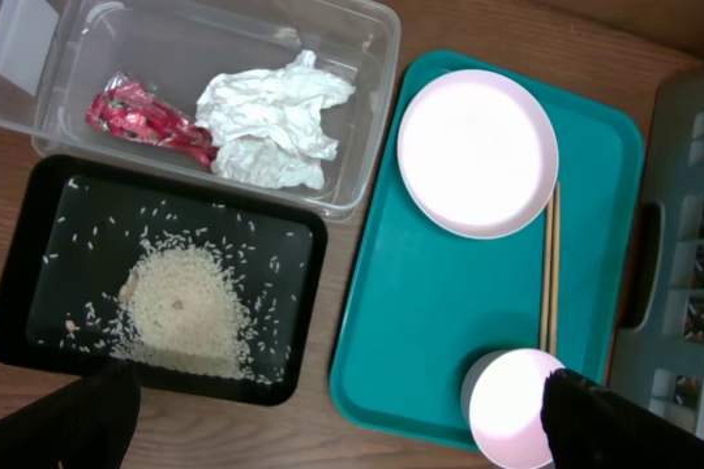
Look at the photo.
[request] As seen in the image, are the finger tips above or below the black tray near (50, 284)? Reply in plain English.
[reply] In the image, the finger tips are below the black tray near (50, 284).
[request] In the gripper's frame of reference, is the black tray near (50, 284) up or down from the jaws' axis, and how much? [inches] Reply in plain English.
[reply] The TCP, moving up or down in the gripper's frame to center on the black tray near (50, 284), needs to go 5.7 inches down.
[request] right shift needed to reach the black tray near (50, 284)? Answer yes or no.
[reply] no
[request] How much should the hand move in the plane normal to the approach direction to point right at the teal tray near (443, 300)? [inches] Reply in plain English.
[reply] To center the teal tray near (443, 300) on the tool axis, the gripper moves 4.4 inches to the right and 7.7 inches down.
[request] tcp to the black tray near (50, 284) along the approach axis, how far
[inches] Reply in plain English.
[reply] The forward offset of the black tray near (50, 284) from the gripper's fingertips along the approach axis is 10.5 inches.
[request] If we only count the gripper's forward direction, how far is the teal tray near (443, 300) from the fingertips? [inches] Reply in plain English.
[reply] Depth-wise, along the approach, the teal tray near (443, 300) lies in front of the fingers by 12.4 inches.
